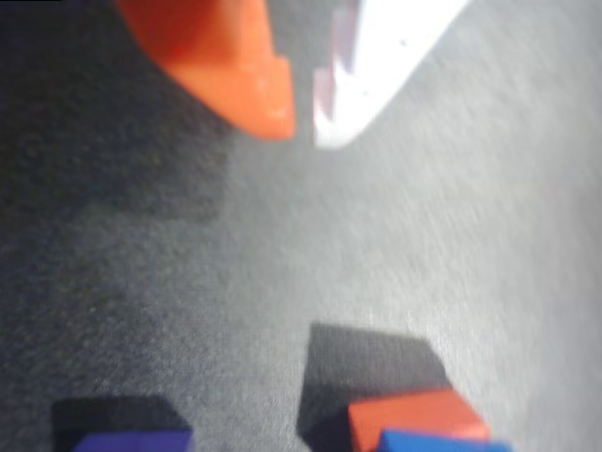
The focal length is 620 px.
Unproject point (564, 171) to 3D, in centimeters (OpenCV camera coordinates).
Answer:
(5.3, -1.1, 13.4)

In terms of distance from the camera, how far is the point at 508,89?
129mm

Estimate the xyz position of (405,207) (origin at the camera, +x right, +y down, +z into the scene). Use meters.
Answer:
(0.017, -0.003, 0.126)

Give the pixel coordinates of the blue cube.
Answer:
(437, 443)

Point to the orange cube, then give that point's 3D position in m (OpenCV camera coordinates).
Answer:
(414,416), at (0.017, 0.035, 0.109)

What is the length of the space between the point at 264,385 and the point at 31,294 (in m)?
0.05

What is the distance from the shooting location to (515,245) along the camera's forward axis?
0.435 feet

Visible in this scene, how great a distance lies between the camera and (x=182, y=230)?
0.12 meters

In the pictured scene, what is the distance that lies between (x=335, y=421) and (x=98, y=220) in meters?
0.06

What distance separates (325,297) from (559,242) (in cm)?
5.4

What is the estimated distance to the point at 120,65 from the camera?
4.54 inches

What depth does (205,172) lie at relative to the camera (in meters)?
0.12

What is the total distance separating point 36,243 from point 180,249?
2.7 cm

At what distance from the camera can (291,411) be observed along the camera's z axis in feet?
0.41

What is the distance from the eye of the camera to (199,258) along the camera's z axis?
0.389 feet

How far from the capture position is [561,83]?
131 mm
